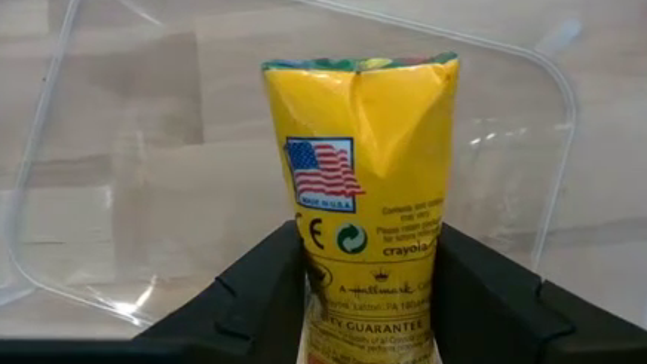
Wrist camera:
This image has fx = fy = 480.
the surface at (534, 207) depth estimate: 15.3 cm
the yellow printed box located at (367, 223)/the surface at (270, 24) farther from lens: The surface at (270, 24)
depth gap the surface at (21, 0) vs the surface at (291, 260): 8.7 cm
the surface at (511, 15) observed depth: 15.3 cm
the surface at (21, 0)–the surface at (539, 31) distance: 18.2 cm
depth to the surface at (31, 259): 17.1 cm
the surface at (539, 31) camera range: 15.2 cm
